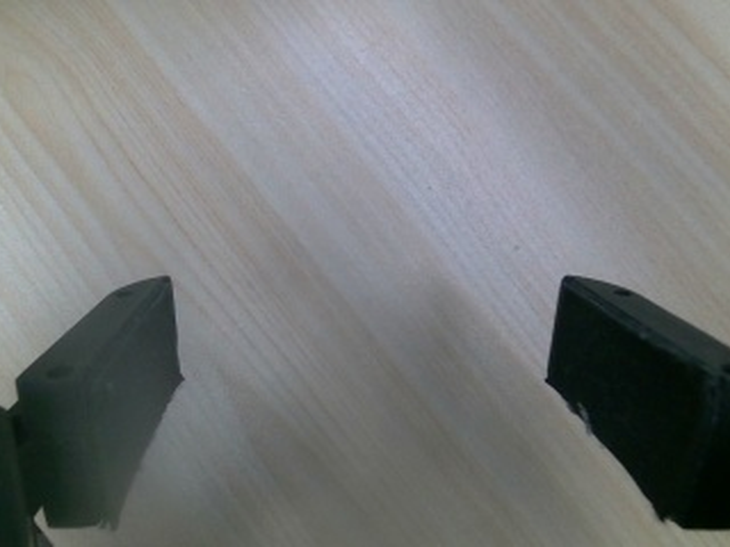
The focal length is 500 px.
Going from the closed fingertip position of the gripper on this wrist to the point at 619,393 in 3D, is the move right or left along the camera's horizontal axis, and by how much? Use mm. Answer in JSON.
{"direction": "right", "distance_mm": 42}

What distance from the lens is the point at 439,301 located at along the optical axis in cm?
14.4

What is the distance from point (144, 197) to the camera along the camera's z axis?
0.137 metres

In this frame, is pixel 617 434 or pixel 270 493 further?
pixel 270 493

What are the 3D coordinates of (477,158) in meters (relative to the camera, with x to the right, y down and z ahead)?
(0.031, -0.032, 0.143)

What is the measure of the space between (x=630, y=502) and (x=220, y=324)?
128mm

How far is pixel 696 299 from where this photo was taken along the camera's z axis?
14.8 cm

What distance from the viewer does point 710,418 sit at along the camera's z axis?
6.8 centimetres

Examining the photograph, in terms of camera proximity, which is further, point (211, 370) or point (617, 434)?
point (211, 370)

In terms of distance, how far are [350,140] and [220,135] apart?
0.122ft

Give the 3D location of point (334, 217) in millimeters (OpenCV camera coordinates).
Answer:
(-9, -16, 141)

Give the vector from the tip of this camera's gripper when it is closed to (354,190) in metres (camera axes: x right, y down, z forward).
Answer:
(-0.001, -0.030, 0.028)

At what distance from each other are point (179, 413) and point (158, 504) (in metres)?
0.028

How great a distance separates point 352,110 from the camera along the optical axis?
0.460 feet

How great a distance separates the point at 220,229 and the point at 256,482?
74 mm

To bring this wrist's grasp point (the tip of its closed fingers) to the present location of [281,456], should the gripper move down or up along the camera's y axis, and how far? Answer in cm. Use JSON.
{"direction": "down", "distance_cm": 4.7}

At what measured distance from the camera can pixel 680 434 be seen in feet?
0.235

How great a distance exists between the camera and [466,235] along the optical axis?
0.143 meters

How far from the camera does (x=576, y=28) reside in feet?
0.469

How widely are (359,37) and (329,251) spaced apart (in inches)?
2.40

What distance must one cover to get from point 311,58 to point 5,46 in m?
0.089

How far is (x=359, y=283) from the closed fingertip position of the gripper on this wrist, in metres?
0.030

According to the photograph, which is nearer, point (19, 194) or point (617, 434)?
point (617, 434)

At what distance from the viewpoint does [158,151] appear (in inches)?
5.40

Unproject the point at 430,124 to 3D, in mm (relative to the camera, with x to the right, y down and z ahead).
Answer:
(18, -42, 142)
